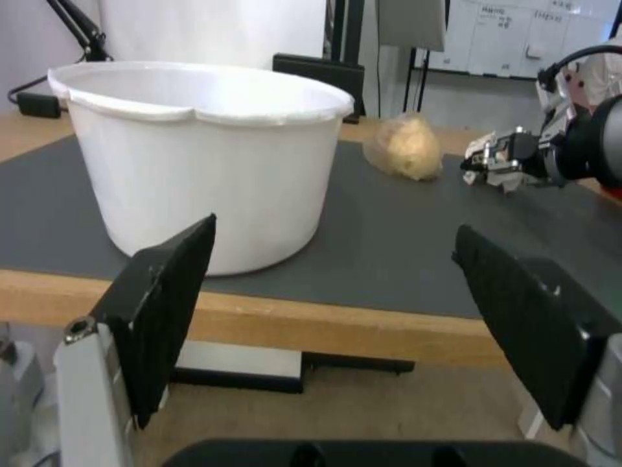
Measured from the camera, the bowl at column 194, row 161 is 18 cm away.
The real-world distance between the bowl at column 194, row 161 and the surface at column 223, row 391 is approximately 107 cm.
Comparing the surface at column 573, row 20 with the surface at column 87, row 395, the object at greater depth is the surface at column 573, row 20.
The picture puts the surface at column 115, row 186 at a depth of 20 cm.
In this image, the depth of the surface at column 261, row 362 is roughly 114 cm.
The camera's distance to the surface at column 115, row 131 comes out to 18 cm.
